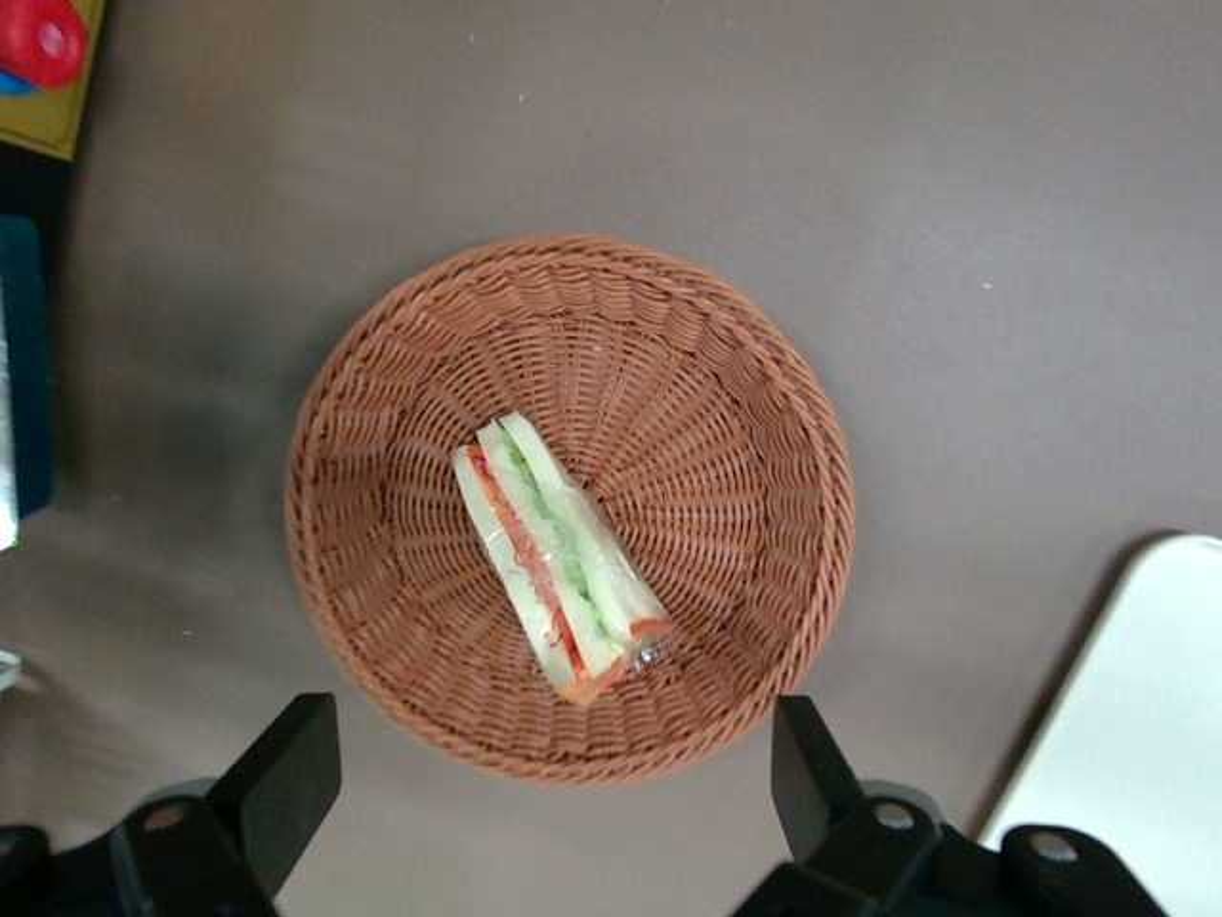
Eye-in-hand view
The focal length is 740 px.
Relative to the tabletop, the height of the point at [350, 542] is 3.1 centimeters.
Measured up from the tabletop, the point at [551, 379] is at 1.6 centimeters.
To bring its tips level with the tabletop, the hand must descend 26.8 centimeters.
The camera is 41.5 centimeters above the tabletop.
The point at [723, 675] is 3.5 centimeters above the tabletop.
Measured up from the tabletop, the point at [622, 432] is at 1.9 centimeters.
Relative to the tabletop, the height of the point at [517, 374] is 1.6 centimeters.
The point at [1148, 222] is 0.0 centimeters above the tabletop.
